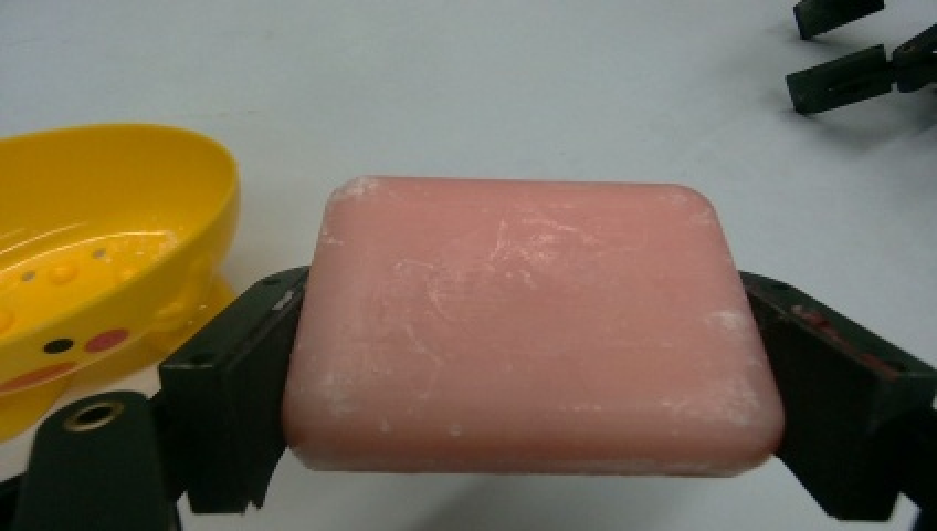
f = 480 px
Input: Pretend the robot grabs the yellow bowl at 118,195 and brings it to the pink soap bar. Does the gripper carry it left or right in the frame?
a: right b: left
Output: a: right
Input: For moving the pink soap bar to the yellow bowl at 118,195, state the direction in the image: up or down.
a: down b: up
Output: b: up
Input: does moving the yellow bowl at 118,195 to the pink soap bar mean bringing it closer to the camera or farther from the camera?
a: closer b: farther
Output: a: closer
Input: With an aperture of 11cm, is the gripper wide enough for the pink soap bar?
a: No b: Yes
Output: b: Yes
